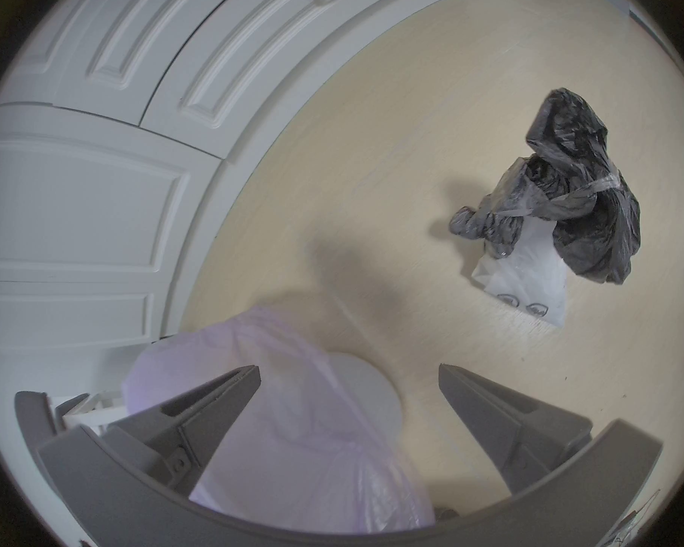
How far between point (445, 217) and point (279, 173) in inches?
12.53

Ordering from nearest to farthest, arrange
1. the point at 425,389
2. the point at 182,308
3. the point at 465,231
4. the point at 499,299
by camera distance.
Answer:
the point at 465,231, the point at 499,299, the point at 425,389, the point at 182,308

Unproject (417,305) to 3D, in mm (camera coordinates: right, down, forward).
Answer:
(97, 41, 237)

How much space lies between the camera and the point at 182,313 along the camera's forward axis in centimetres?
61.6

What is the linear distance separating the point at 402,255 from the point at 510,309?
150mm

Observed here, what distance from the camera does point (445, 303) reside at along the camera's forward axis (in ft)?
0.725

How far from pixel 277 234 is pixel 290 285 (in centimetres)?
10.0

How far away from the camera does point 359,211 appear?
0.905 feet

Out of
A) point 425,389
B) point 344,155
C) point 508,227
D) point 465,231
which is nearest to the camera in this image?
point 508,227

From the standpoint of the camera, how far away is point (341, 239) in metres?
0.290

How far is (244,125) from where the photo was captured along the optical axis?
292mm

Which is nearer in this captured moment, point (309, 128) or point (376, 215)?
point (376, 215)

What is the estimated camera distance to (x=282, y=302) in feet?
1.140

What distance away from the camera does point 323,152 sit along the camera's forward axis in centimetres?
30.7

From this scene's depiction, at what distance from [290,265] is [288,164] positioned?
0.658ft

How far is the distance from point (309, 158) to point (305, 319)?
0.286 m

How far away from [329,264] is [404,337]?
0.152m

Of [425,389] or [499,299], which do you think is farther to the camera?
[425,389]

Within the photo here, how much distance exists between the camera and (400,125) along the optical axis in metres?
0.242

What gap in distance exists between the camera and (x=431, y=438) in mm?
216

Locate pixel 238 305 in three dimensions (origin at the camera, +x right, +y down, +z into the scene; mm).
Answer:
(-241, 75, 418)

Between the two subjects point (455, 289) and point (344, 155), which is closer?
point (455, 289)

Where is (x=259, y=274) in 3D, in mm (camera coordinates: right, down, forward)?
(-167, 2, 379)
